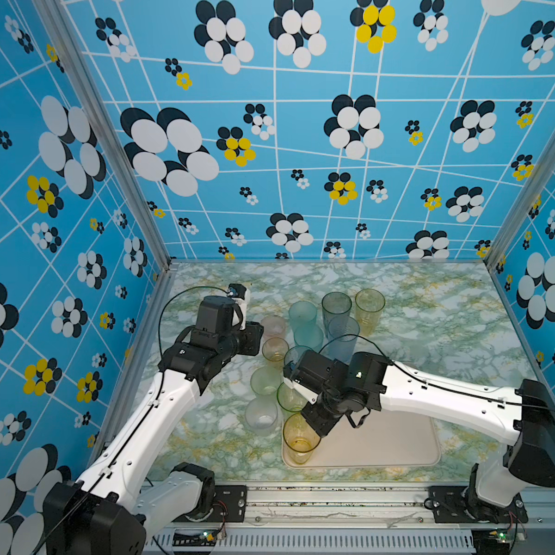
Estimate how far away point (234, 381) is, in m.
0.94
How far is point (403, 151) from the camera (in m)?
0.95
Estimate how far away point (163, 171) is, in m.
1.00
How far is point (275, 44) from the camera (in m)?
0.77
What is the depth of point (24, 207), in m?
0.67
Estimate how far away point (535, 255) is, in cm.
103.3
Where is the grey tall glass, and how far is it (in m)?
(335, 304), 0.980 m
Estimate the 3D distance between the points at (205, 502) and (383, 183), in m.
0.94
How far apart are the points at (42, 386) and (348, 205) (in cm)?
92.0
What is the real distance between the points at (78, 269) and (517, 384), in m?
1.17
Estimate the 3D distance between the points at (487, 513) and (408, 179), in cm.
85.2
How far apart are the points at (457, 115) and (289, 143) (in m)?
0.45
